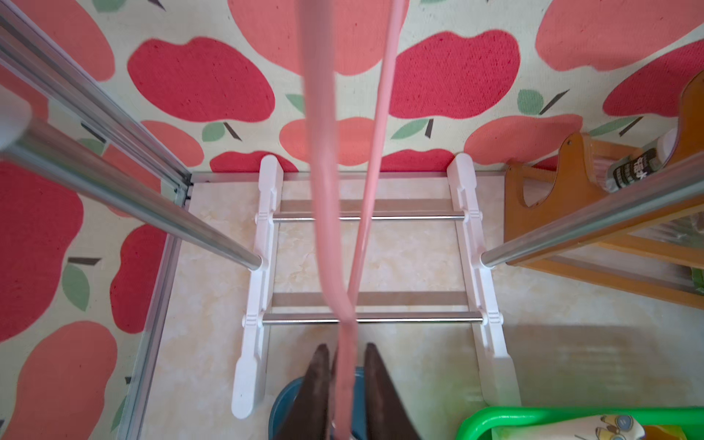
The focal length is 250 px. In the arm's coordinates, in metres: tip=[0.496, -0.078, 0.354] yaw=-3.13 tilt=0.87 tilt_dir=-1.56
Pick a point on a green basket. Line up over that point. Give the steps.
Green basket: at (495, 416)
Spot straight below the gripper: (348, 333)
Offset right in the picture ≈ 0.169 m
Offset up in the picture ≈ -0.082 m
Picture right, in the arm's axes = (cos(yaw), sin(yaw)) = (cos(-3.13), sin(-3.13)) = (-1.000, -0.012)
Picture up, in the arm's axes = (-sin(yaw), cos(yaw)) = (0.012, -1.000)
Move = offset right × picture right + offset up × picture up = 0.169 × (-1.000, -0.012) + (-0.082) × (0.012, -1.000) = (-0.170, 0.080) m
New position = tip + move = (0.496, -0.078) + (-0.170, 0.080) = (0.326, 0.002) m
Distance to move = √((-0.170)² + 0.080²) = 0.188 m
Lined up before the move (within 0.02 m)? 0.188 ≥ 0.02, so no
